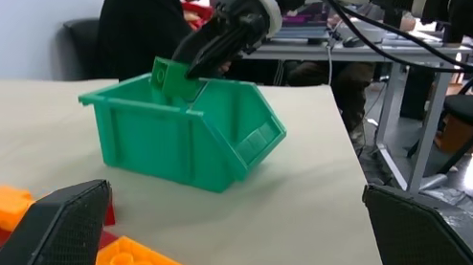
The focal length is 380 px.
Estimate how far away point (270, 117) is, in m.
0.421
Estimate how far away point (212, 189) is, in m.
0.376
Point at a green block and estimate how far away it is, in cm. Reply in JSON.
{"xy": [194, 132], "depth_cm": 34.5}
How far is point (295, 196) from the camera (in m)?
0.379
